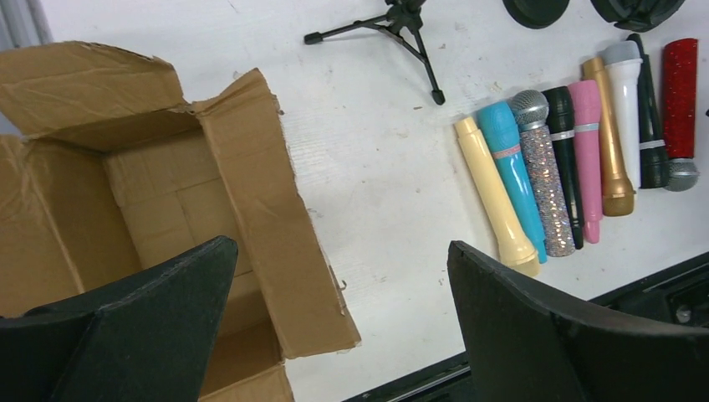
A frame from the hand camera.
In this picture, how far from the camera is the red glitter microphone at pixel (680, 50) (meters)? 0.547
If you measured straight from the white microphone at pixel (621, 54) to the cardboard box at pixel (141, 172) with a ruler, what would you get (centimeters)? 65.9
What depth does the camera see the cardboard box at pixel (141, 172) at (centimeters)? 40.3
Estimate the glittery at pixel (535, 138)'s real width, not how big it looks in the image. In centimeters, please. 3.8
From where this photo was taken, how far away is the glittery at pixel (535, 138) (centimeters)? 48.4
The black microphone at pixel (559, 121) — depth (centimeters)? 49.4
